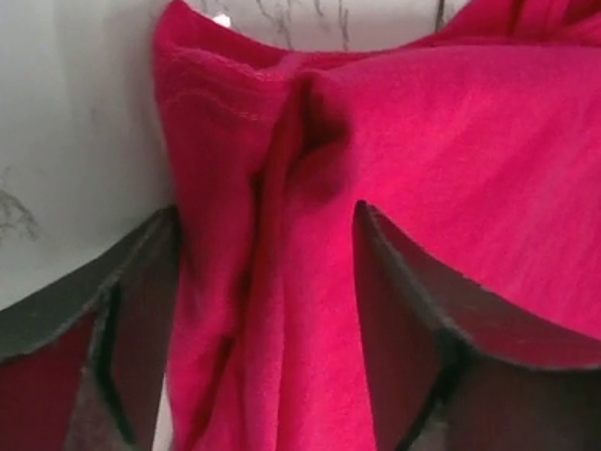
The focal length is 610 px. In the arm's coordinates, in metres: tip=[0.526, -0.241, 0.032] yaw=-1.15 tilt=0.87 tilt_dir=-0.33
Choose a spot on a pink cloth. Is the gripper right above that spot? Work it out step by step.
Pink cloth: pixel (487, 133)
Spot straight below the gripper: (262, 221)
Error right in the image ≈ 0.079 m
Error up in the image ≈ 0.010 m
Image right, in the arm's axes = (cos(yaw), sin(yaw)) = (cos(-1.15), sin(-1.15)) = (0.408, -0.913)
Image up, in the arm's axes = (-sin(yaw), cos(yaw)) = (0.913, 0.408)
Move = error right · image right + error up · image up = 0.079 · (0.408, -0.913) + 0.010 · (0.913, 0.408) = (0.041, -0.068) m
New position = tip + move = (0.526, -0.241) + (0.041, -0.068) = (0.567, -0.309) m
Length of the move = √(0.041² + (-0.068)²) = 0.079 m
Lined up (within 0.02 m)? 0.079 ≥ 0.02, so no
